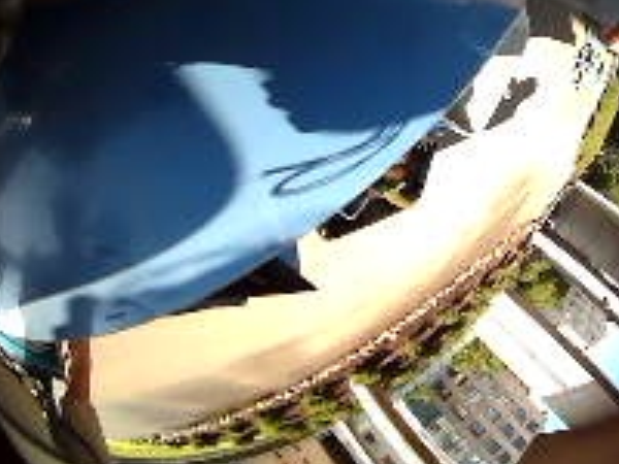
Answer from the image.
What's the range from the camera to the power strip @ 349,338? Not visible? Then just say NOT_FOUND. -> NOT_FOUND
At which pixel can you see the tan sunlit strip, and how far away, in m? Not visible? Then just say NOT_FOUND. -> 422,242, 2.22 m
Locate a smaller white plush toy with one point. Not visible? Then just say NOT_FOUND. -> NOT_FOUND
From where this photo was taken, how far away is the spot at 515,140? -> 1.81 m
Say the depth of the spot at 379,273. -> 2.20 m
